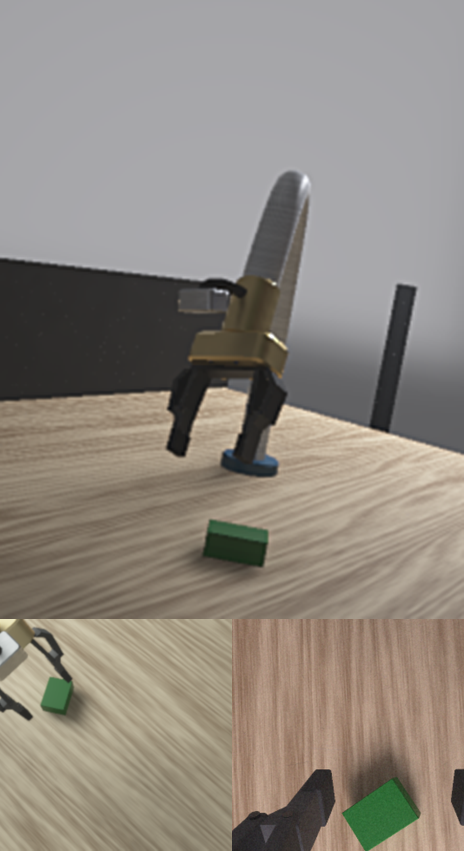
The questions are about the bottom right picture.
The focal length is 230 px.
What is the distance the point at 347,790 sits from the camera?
0.270 meters

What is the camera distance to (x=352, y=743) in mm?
275

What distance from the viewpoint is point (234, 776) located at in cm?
33.4

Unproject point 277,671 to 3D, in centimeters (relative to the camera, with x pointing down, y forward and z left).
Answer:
(-7.8, 32.8, 8.5)

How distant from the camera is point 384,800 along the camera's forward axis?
0.732ft

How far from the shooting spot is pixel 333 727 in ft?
0.943

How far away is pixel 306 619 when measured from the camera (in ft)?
1.053

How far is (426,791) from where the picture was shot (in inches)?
9.17

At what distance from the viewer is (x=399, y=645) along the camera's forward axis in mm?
268

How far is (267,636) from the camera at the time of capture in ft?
1.117
